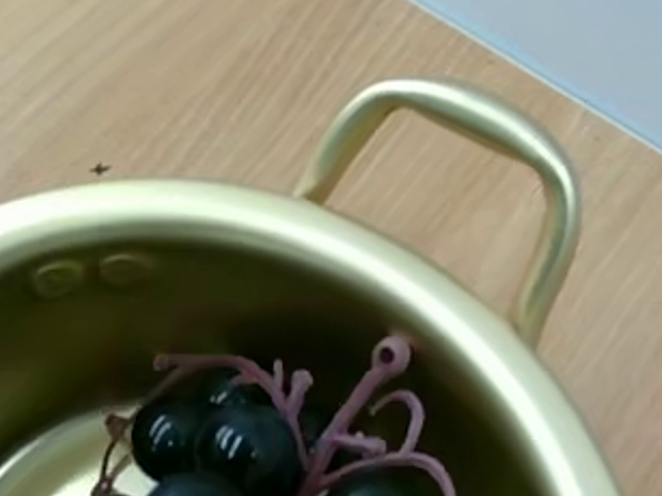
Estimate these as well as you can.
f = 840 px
I'd like the distance from the camera to point (x=484, y=203). Use cm.
Around 25.8 centimetres

I'd like the distance from the camera to point (x=555, y=425). Use cm.
Around 14.3 centimetres

I'd like the distance from the camera to point (x=160, y=227). Use cm.
Around 16.1 centimetres

I'd like the distance from the camera to point (x=61, y=70). Use cm.
Around 26.9 centimetres

I'd like the distance from the camera to point (x=199, y=160). Use cm.
Around 25.6 centimetres

I'd like the distance from the camera to point (x=171, y=72). Use cm.
Around 27.2 centimetres

In the actual world, point (x=555, y=425) is how far from point (x=171, y=72) (cm)?
Around 17.9 centimetres

